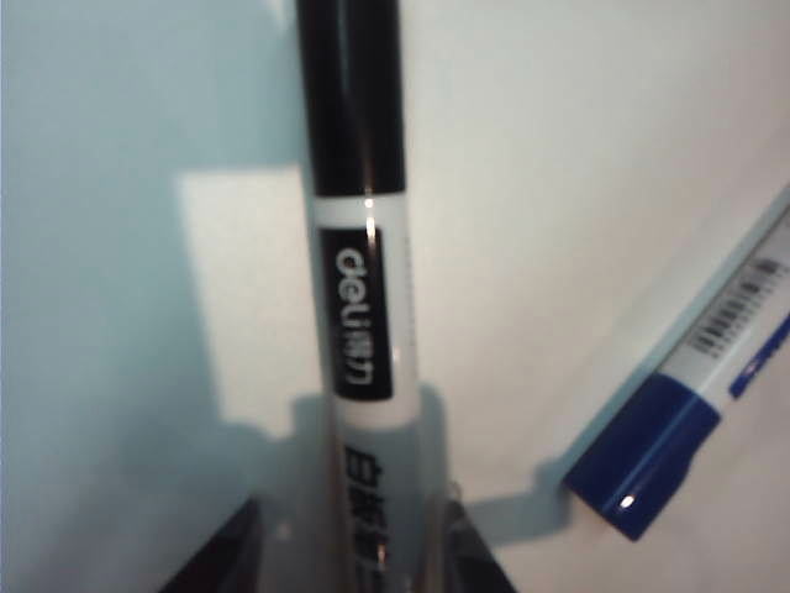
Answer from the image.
Prompt: Sweeping your gaze down the frame from its upper edge, which would you notice first, the black marker at (359, 247) or the blue marker at (667, 433)?
Response: the black marker

Prompt: If the left and right halves of the photo were swapped, would the blue marker at (667, 433) end up in the left half?
Response: yes

Prompt: If I put my fingers on the right side of the black marker at (359, 247), from the camera's view, are they between the black marker at (359, 247) and the blue marker at (667, 433)?
Response: yes

Prompt: Using screen coordinates where y increases downward, is the dy needed to move a cursor from the black marker at (359, 247) to the blue marker at (667, 433) positive or negative?
Response: positive

